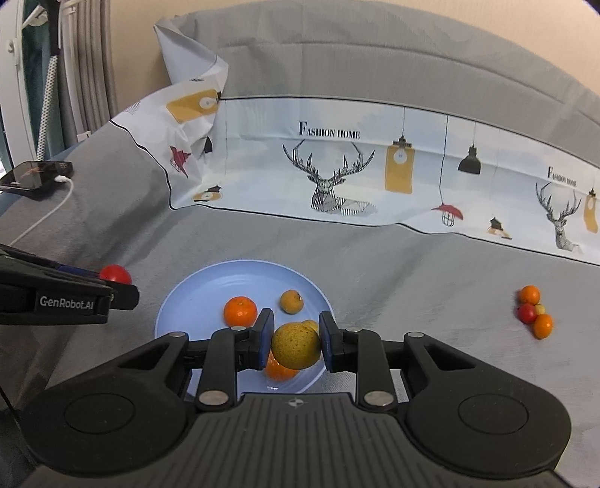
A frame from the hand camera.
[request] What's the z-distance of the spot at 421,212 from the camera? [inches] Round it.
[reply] 20 in or so.
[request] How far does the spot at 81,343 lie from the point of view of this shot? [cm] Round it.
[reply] Depth: 25 cm.
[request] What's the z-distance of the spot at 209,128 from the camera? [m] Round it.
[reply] About 0.56 m from the camera.
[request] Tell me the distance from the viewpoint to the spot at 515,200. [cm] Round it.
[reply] 51 cm, roughly.
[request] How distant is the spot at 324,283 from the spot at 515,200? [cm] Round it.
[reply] approx 53 cm
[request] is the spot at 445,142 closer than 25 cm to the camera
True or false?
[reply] false
